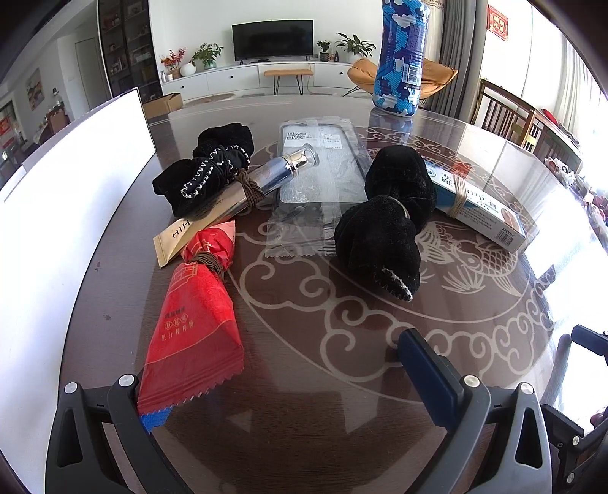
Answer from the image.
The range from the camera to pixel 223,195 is 15.4 cm.
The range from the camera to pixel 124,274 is 13.8 cm.
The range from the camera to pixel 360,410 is 9.3 cm.
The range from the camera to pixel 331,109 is 32.8 cm.
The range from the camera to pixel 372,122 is 30.0 cm.
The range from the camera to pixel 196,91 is 199.6 cm.
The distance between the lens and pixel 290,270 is 14.1 cm.
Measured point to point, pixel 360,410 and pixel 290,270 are 8.9 cm apart.
